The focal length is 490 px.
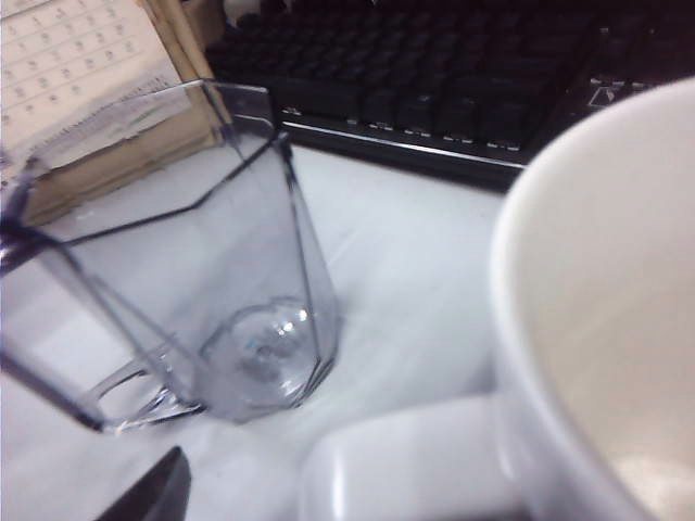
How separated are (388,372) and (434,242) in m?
0.073

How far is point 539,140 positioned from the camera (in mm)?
221

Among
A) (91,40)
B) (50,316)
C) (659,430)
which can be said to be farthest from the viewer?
(91,40)

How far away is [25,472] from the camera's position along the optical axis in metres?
0.192

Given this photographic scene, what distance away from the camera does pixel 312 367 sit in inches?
7.53

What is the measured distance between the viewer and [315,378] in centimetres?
19.3

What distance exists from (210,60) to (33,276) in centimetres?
20.4

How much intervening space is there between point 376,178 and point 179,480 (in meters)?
0.215

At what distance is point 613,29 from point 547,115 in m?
0.066

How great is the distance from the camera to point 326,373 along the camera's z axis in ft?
0.641

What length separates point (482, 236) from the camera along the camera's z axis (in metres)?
0.232

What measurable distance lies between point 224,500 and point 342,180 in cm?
17.9

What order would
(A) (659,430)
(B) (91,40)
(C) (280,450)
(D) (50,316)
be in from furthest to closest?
(B) (91,40) > (D) (50,316) > (C) (280,450) > (A) (659,430)

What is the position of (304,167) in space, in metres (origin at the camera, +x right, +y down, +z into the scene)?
(-0.031, -0.057, 0.307)

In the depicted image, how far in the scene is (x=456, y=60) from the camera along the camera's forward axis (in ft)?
0.886

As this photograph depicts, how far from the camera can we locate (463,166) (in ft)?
0.800

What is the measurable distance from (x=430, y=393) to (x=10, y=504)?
0.162m

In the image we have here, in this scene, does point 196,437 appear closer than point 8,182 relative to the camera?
Yes

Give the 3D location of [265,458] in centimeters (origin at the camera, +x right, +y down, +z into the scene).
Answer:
(-3.1, 7.1, 17.6)

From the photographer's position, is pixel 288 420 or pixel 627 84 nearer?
pixel 288 420

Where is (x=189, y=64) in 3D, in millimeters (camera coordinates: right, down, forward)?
(-106, -125, 320)

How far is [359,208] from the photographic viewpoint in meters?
0.266
